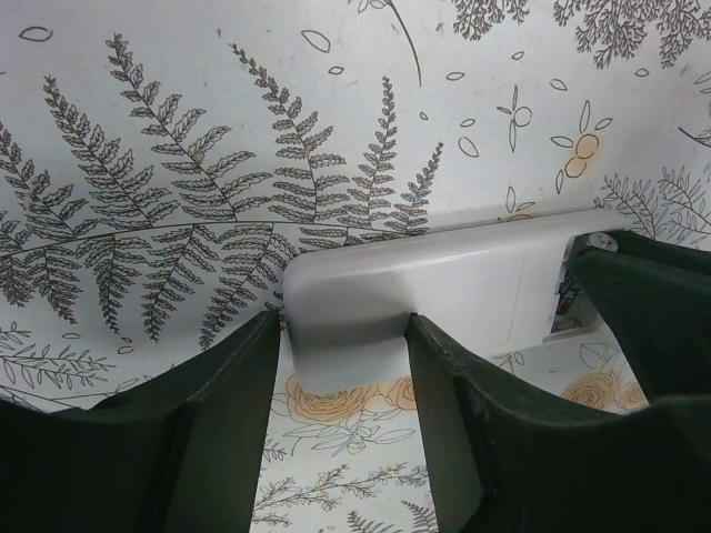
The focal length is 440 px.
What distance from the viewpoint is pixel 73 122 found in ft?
0.369

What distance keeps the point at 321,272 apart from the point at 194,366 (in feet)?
0.173

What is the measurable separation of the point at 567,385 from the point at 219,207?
19.6cm

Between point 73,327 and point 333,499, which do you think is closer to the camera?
point 73,327

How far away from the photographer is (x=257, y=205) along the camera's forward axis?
0.136 metres

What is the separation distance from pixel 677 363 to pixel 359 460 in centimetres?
13.7

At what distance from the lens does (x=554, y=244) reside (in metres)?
0.152

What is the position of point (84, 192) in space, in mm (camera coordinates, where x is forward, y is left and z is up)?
(121, 73, 22)

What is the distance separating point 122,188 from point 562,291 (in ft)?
0.512

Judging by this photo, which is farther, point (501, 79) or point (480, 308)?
point (480, 308)

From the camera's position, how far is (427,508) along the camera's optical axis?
0.247 metres

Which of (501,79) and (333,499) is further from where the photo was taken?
(333,499)

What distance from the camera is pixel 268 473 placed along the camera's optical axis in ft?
0.650

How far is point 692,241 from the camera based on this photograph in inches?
7.73

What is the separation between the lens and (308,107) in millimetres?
126

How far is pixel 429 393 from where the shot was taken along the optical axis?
0.360 feet

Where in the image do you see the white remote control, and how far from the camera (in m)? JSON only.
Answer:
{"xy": [444, 282], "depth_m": 0.147}

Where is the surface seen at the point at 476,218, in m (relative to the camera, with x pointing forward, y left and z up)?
(0.159, -0.047, 0.019)
